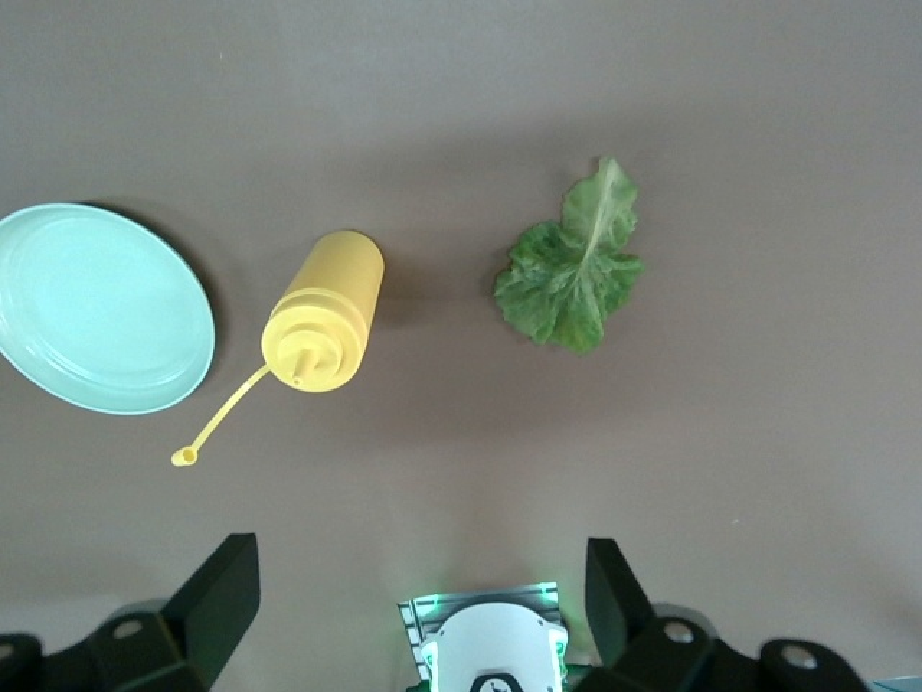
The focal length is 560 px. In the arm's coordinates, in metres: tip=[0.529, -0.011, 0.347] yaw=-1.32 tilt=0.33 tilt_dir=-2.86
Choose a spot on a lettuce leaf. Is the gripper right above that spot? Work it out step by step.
Lettuce leaf: pixel (574, 267)
Spot straight below the gripper: (442, 242)
Error right in the picture ≈ 0.113 m
Error up in the picture ≈ -0.020 m
Picture right, in the arm's axes = (cos(yaw), sin(yaw)) = (cos(-1.32), sin(-1.32)) = (0.248, -0.969)
Picture up, in the arm's axes = (-sin(yaw), cos(yaw)) = (0.969, 0.248)
Move = error right * picture right + error up * picture up = 0.113 * (0.248, -0.969) + (-0.020) * (0.969, 0.248) = (0.009, -0.114) m
Goal = tip + move = (0.529, -0.011) + (0.009, -0.114) = (0.538, -0.125) m
Distance to move = sqrt(0.009^2 + (-0.114)^2) = 0.114 m
Lined up (within 0.02 m)? 0.114 >= 0.02, so no
